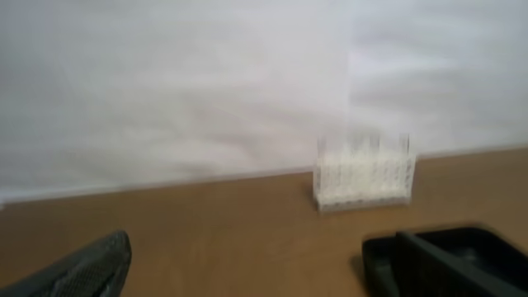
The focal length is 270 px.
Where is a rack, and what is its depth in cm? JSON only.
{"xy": [362, 172], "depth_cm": 47.4}
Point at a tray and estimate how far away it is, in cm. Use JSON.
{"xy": [487, 255], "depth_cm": 35.5}
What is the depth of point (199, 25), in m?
0.535
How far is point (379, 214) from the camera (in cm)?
47.8
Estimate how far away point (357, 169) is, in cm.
47.2
